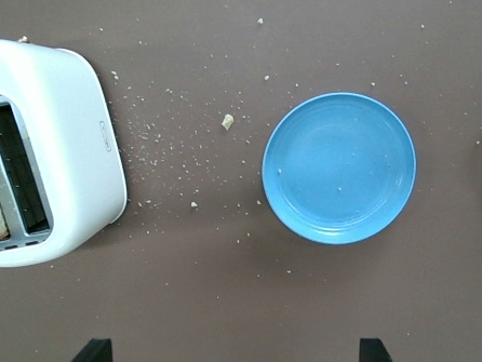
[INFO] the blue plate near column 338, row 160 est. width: 19.6 centimeters
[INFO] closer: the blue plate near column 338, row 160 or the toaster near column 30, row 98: The toaster
